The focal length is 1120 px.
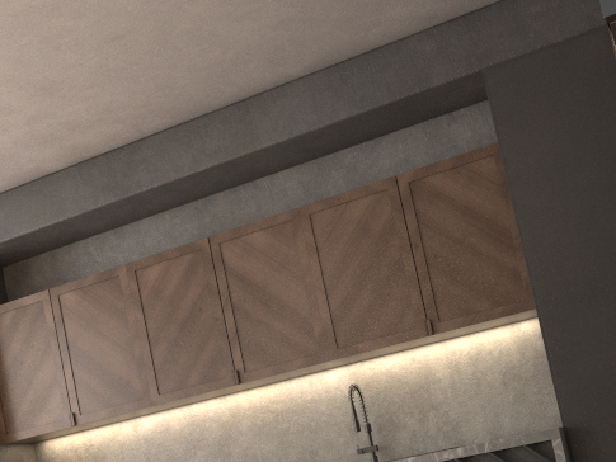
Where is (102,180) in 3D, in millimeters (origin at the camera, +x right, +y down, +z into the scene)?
(-1203, -296, 6612)

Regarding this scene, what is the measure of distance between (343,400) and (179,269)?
1208 mm

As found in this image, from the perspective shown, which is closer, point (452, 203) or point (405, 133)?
point (452, 203)

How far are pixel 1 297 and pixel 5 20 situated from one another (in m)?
2.91

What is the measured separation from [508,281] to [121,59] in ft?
7.20

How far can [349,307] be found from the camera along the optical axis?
6.08 m

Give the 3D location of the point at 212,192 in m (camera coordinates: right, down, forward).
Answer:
(-0.57, -0.23, 6.83)

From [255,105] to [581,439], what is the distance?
97.2 inches

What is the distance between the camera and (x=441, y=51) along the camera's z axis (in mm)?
5942

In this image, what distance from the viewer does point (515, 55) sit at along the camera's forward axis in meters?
5.80

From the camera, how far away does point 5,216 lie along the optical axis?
6.85 metres

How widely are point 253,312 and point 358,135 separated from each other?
1.13 metres

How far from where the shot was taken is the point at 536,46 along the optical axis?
5.76 meters

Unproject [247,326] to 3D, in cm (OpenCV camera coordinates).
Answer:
(-34, 53, 628)

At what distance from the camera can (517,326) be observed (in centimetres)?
608

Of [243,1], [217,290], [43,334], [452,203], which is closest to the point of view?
[243,1]

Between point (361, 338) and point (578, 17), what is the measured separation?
73.6 inches

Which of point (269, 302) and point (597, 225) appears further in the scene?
point (269, 302)

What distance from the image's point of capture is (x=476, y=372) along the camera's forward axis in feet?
20.1

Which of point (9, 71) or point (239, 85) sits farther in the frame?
point (239, 85)

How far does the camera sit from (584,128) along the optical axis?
5596 millimetres

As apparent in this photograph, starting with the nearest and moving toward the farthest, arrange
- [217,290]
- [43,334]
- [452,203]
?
[452,203] → [217,290] → [43,334]

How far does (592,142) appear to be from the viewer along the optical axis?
5.57 metres
